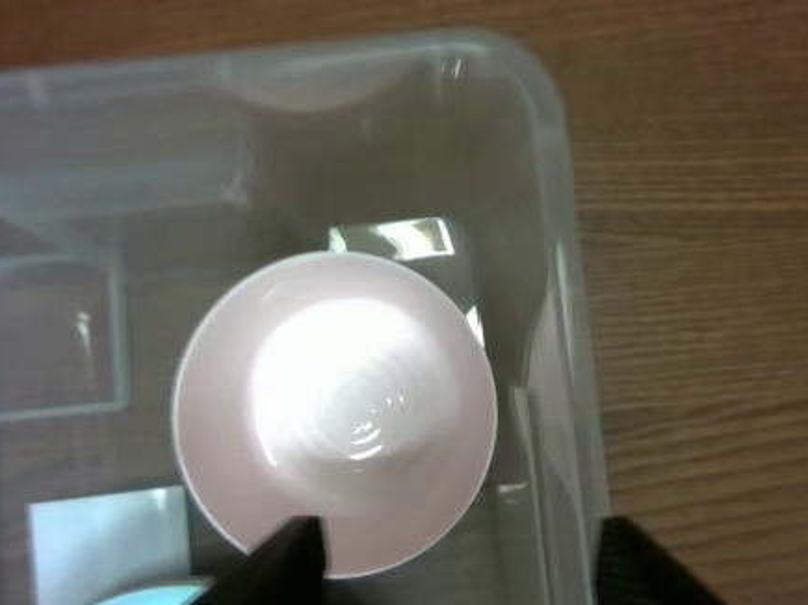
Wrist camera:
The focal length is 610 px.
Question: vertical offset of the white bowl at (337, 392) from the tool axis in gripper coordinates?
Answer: 0.047 m down

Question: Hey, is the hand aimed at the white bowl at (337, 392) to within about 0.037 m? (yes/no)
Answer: No

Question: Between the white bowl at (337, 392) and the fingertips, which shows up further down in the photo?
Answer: The fingertips

